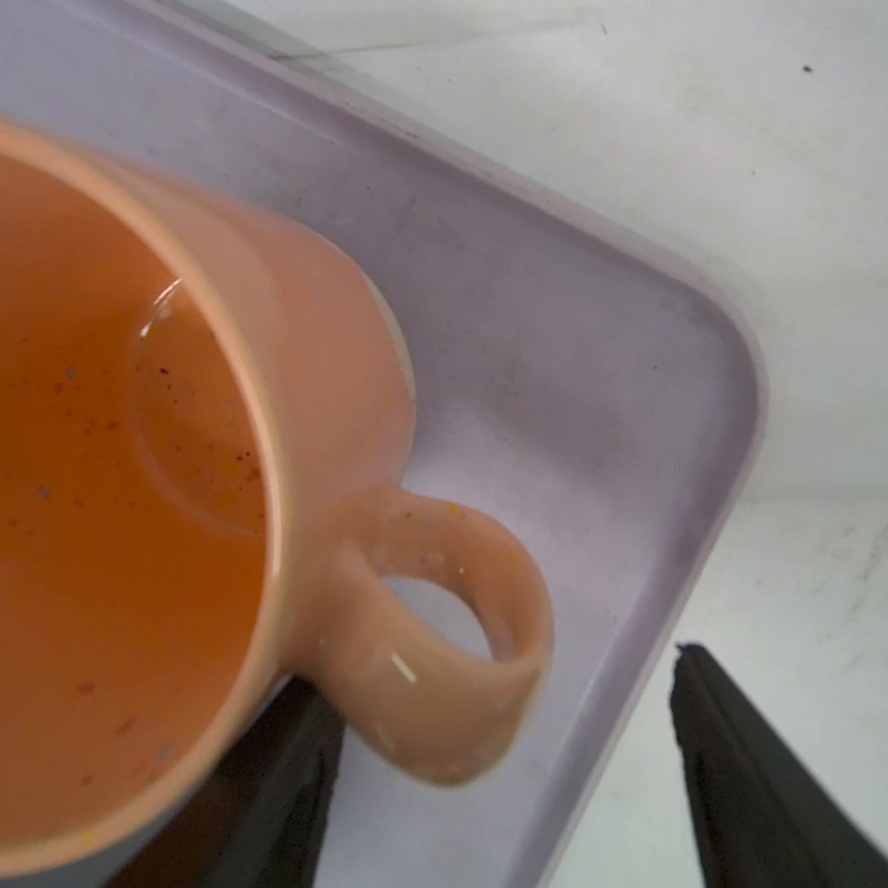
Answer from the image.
Measured sideways from the fingers, the position of the peach-orange mug is 3.9 in left.
The remaining forward travel before the fingers are even with the peach-orange mug is 2.2 in.
